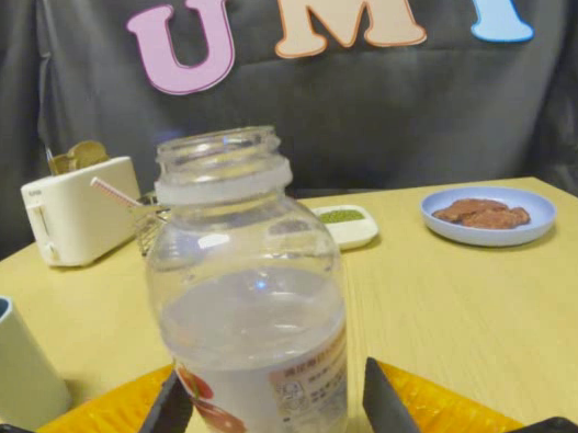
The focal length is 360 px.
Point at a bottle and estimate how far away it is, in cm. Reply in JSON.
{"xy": [245, 254], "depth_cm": 9.5}
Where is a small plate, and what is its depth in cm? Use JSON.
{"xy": [493, 238], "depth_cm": 36.9}
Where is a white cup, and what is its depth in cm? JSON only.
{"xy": [0, 353], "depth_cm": 15.6}
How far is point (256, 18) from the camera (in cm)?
70.1
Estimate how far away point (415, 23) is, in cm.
62.9
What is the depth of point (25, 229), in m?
0.894
